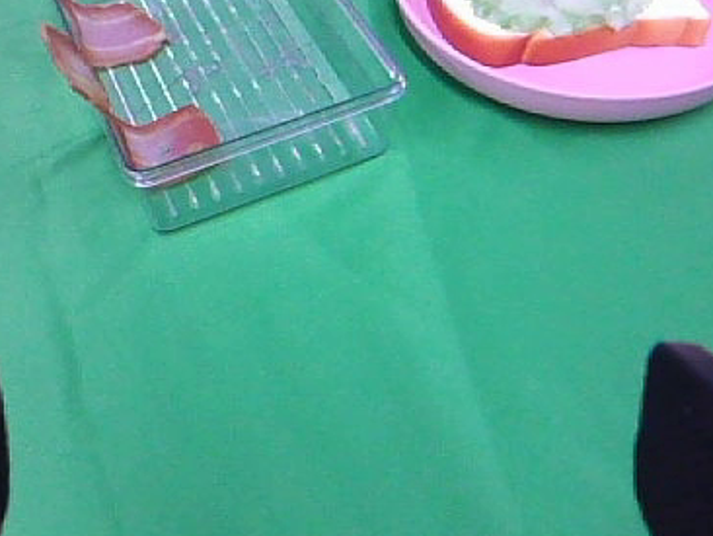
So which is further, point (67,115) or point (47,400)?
Point (67,115).

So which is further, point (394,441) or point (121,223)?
Point (121,223).

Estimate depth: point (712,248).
439 mm.

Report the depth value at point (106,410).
393 mm.

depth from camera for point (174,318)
417 mm.

